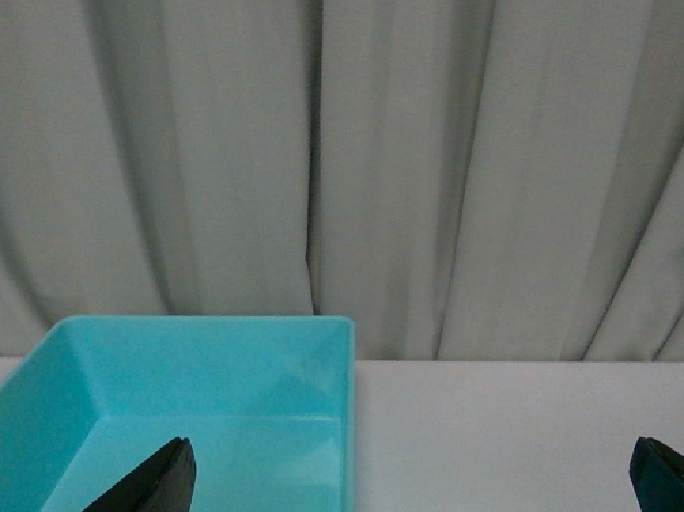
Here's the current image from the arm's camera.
sideways move needed to align with the turquoise bin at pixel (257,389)? No need to be exact. Spell it out.
Left: nine centimetres.

How far must you still advance to be level with the turquoise bin? No need to be exact. Spell it out.
Thirty-one centimetres.

